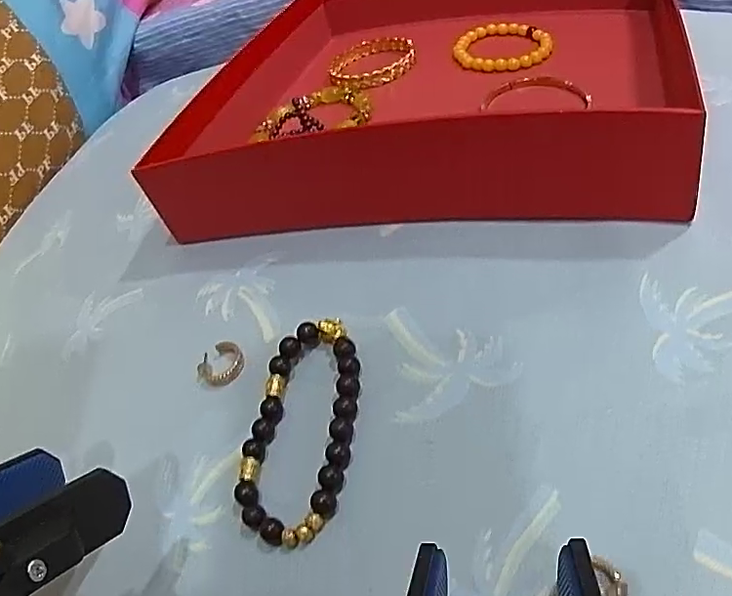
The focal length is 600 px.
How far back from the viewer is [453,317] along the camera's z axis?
0.685 feet

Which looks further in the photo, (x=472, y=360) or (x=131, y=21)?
(x=131, y=21)

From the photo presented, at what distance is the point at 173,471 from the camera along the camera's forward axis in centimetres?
20.4

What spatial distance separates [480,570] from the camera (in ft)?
0.48

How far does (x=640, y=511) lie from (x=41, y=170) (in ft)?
1.65

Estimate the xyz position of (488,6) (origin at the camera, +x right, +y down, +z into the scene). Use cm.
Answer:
(7.4, -21.0, 39.0)

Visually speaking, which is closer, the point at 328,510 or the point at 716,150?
the point at 328,510

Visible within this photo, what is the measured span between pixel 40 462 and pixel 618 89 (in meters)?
0.30

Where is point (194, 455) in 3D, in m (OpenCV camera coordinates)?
(-0.063, 0.053, 0.206)

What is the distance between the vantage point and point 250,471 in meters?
0.19

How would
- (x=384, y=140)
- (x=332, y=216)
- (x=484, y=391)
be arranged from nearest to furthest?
(x=484, y=391) → (x=384, y=140) → (x=332, y=216)

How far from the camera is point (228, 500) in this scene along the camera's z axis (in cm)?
18.8

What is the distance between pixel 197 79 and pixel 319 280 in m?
0.33

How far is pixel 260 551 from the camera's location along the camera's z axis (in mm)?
172

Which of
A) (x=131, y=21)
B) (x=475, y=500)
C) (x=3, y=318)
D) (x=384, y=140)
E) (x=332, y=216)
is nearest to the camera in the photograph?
(x=475, y=500)

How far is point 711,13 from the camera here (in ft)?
1.11

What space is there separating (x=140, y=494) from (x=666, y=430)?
0.18 metres

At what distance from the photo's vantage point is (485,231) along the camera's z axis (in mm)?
234

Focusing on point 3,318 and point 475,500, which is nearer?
point 475,500

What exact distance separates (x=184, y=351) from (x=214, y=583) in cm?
10.2

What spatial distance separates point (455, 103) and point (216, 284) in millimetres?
156

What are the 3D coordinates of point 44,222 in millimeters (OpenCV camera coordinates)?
(-237, -64, 397)

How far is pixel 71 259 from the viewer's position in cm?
33.8
